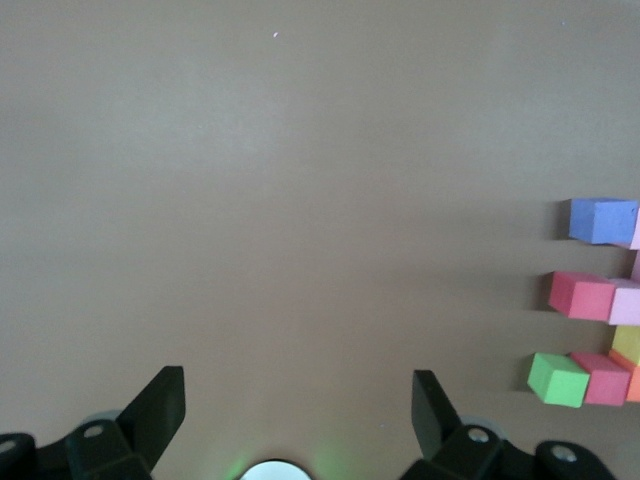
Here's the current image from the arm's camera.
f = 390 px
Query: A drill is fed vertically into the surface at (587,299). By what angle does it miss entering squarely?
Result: About 1°
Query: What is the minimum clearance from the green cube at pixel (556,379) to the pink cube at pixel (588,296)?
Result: About 8.5 cm
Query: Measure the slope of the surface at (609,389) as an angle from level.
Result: About 1°
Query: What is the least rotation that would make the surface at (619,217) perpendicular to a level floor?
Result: About 90°
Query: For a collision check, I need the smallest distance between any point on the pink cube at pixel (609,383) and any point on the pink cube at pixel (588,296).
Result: About 8.3 cm
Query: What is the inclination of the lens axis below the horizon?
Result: About 79°
